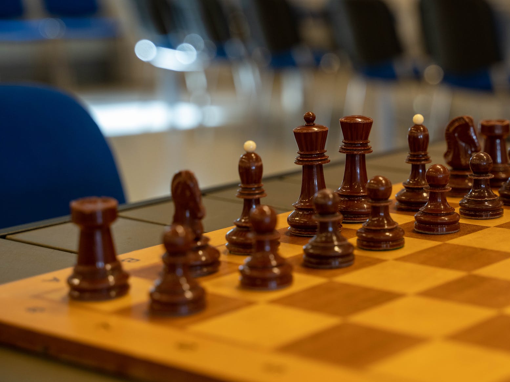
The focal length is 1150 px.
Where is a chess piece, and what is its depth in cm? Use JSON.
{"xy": [310, 175], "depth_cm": 80.3}
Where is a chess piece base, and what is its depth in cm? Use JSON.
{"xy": [98, 283], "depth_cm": 64.2}
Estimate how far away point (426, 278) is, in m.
0.670
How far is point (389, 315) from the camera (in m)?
0.610
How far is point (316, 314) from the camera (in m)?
0.612
